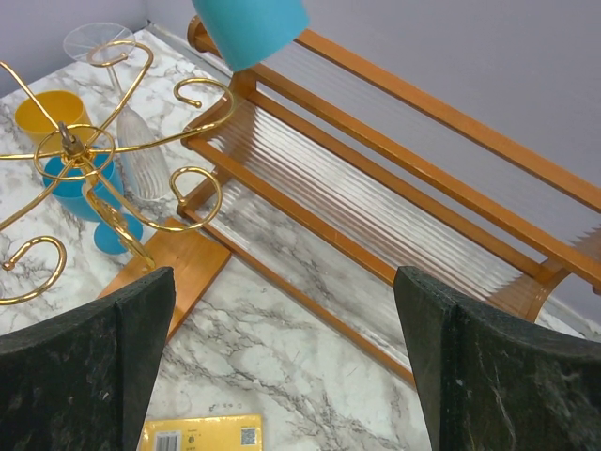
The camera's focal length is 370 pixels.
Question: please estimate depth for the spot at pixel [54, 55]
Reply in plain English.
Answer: Roughly 784 millimeters from the viewpoint.

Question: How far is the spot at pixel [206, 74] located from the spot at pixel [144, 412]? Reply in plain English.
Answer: They're about 811 millimeters apart.

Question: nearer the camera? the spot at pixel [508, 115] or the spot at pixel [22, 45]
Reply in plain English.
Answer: Should be the spot at pixel [508, 115].

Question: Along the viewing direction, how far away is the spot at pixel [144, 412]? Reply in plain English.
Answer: Roughly 117 millimeters from the viewpoint.

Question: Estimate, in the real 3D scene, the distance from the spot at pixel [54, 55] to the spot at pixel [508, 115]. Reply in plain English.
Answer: Around 886 millimeters, point to point.

